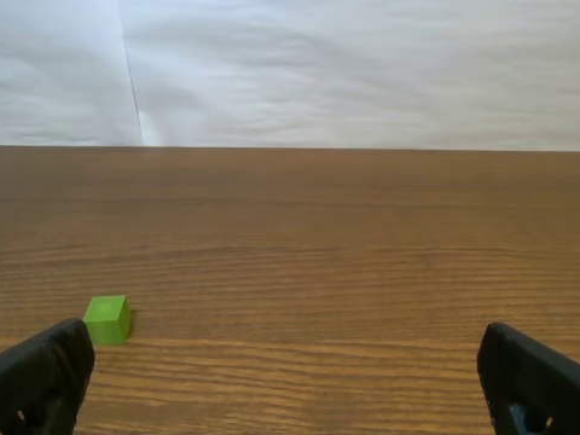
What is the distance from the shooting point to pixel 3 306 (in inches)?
13.18

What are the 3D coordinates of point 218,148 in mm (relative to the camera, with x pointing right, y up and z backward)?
(-115, 111, -633)

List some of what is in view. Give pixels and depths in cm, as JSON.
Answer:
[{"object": "green cube", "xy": [106, 319], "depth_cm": 29.1}]

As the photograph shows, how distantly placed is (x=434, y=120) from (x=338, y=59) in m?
0.177

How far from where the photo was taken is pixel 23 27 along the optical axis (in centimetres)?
54.0

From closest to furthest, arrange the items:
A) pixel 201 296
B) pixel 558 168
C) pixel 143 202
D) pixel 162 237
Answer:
pixel 201 296, pixel 162 237, pixel 143 202, pixel 558 168

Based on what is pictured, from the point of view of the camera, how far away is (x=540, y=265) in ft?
1.294

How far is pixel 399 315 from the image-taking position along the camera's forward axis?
33.4 cm

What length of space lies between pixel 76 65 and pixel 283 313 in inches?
19.17

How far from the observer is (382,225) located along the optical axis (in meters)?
0.451

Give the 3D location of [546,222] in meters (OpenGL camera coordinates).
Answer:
(0.300, -0.006, -0.461)

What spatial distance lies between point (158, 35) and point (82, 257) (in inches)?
13.04

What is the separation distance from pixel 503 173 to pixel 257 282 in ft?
1.356

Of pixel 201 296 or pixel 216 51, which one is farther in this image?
pixel 216 51

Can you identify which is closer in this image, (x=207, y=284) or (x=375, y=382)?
(x=375, y=382)

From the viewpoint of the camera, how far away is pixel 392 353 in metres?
0.301

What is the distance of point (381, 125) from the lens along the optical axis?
2.017 feet

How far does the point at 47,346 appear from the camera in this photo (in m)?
0.081
